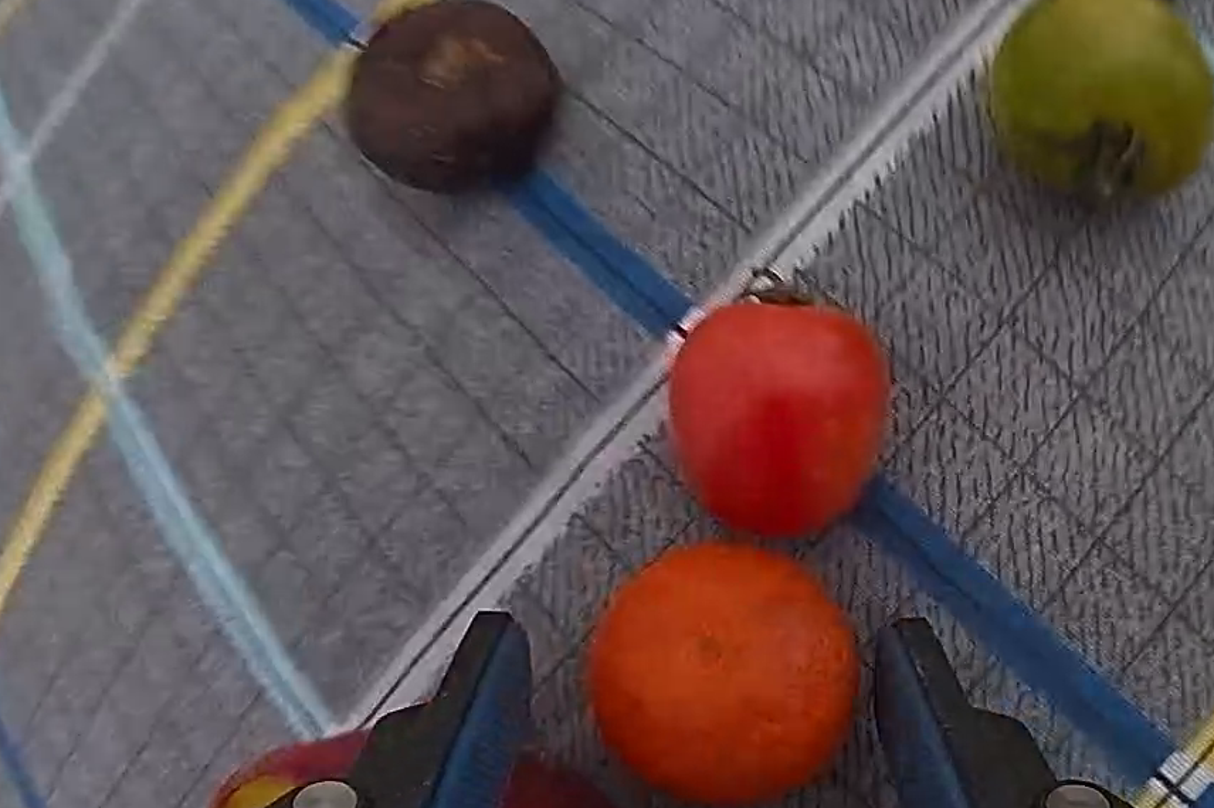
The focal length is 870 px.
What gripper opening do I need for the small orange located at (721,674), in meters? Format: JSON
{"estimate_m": 0.036}

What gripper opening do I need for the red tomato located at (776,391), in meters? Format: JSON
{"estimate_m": 0.029}

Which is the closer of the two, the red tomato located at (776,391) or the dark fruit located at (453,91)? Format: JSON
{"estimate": "red tomato"}

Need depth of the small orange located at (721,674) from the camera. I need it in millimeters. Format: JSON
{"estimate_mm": 107}

